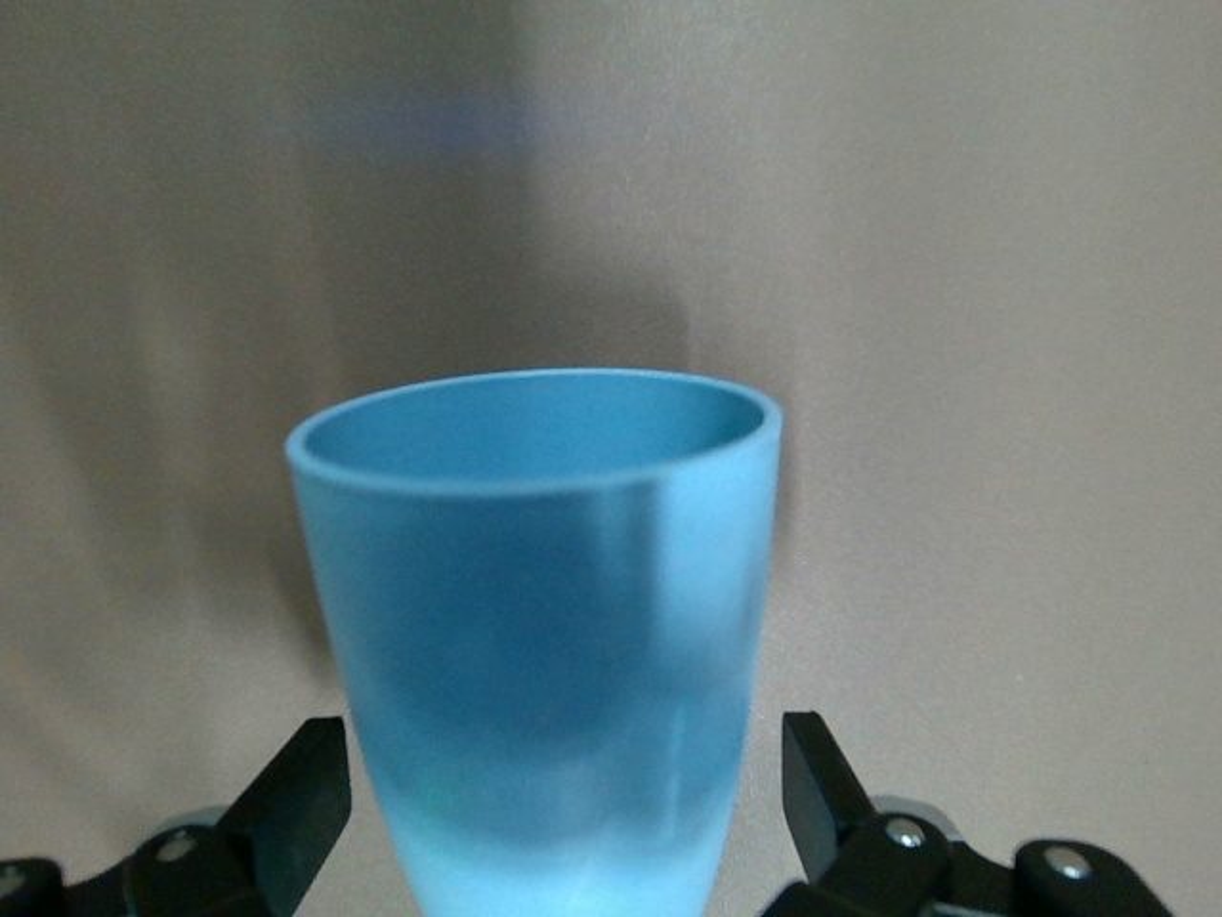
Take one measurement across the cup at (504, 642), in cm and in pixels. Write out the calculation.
Actual size ≈ 8.0 cm
Endpoints: (331, 642), (757, 642)
Size in pixels = 757 − 331 = 426 px
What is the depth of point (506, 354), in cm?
15.7
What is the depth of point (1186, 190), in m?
0.164
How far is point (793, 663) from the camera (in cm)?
17.8
